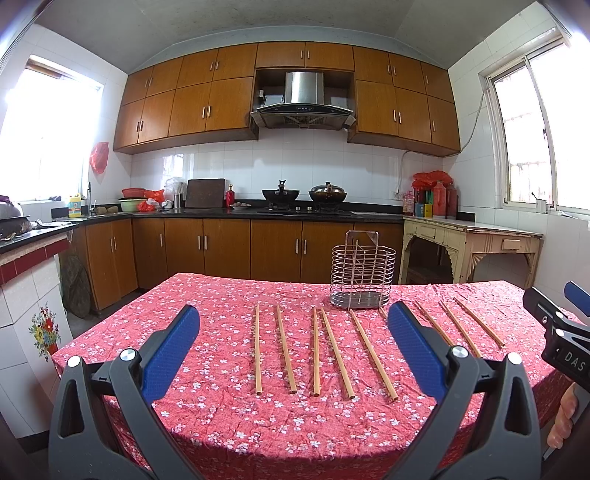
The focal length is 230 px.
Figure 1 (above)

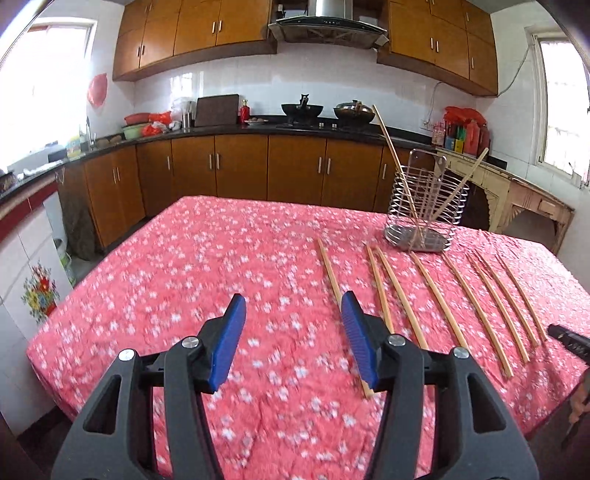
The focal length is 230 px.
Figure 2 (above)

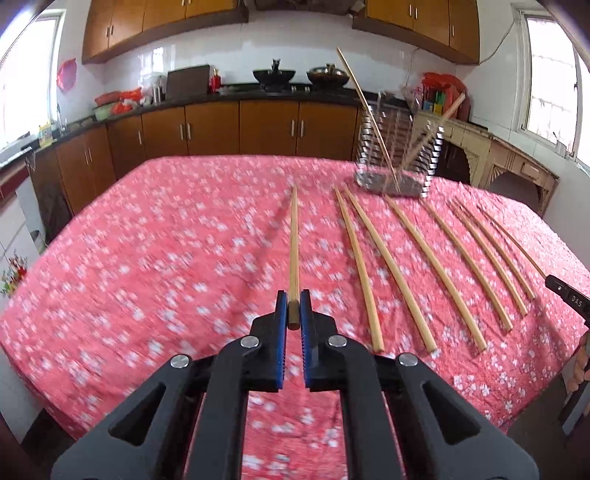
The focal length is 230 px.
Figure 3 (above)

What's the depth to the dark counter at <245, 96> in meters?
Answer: 1.18 meters
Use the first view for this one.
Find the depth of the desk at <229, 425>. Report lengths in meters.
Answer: 0.17 meters
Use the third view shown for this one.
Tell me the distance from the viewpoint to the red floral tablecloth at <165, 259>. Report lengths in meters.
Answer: 0.19 meters
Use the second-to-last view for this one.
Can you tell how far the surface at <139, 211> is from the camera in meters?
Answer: 1.60 meters
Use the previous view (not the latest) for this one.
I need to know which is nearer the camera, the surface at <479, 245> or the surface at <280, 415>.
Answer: The surface at <280, 415>
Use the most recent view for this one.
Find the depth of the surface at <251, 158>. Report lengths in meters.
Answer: 0.44 meters
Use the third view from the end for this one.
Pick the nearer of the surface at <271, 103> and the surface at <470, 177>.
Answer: The surface at <470, 177>
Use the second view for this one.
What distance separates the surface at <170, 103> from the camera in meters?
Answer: 1.72 meters
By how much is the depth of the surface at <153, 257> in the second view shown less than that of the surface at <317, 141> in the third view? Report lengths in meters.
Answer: 1.07 meters
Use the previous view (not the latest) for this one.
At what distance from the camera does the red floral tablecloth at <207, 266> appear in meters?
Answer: 0.29 meters
